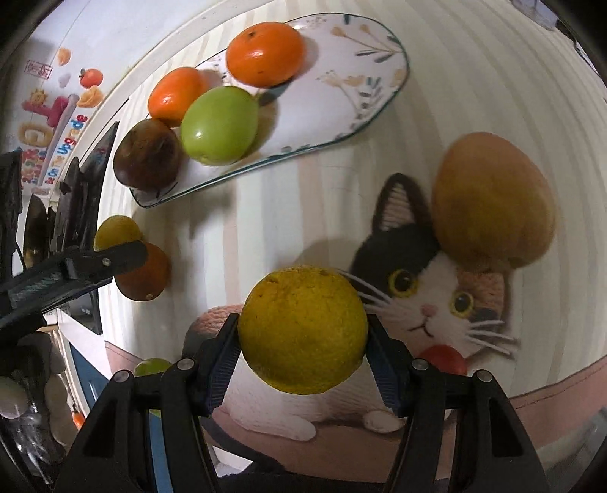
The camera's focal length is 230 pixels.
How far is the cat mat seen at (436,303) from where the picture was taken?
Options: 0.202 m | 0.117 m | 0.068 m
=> 0.117 m
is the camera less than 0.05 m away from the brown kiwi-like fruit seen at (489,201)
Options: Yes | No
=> No
